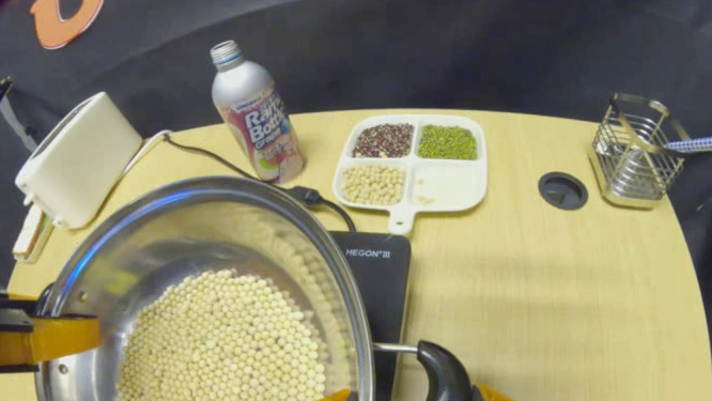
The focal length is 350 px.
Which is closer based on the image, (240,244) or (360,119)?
(240,244)

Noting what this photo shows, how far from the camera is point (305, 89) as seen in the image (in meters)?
0.583

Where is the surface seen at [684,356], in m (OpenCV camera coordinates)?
(0.284, 0.138, 0.164)

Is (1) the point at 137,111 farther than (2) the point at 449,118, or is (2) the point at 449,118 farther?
(1) the point at 137,111

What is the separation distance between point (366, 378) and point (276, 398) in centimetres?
9.2

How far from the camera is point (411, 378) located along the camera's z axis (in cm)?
21.5

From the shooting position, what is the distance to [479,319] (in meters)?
0.244

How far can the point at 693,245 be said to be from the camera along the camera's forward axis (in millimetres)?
557

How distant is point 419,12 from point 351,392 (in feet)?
1.708

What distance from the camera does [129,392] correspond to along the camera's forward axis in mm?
190

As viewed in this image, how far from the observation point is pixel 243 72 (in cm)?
30.7

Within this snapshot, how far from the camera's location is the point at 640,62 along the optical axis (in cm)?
36.7

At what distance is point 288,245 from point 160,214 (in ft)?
0.343

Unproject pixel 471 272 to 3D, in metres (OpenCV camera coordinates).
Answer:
(0.098, 0.067, 0.275)

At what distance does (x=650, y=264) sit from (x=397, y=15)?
0.487 metres

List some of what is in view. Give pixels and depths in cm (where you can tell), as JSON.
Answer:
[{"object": "black induction cooktop", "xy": [376, 274], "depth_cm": 24.1}, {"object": "white toaster", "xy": [77, 156]}, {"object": "steel pot", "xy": [179, 231], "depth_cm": 23.0}, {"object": "metal bottle", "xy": [257, 116], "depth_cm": 33.4}, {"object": "wire holder", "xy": [633, 151]}]

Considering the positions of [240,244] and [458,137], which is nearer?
[240,244]

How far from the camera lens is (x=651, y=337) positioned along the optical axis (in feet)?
0.622
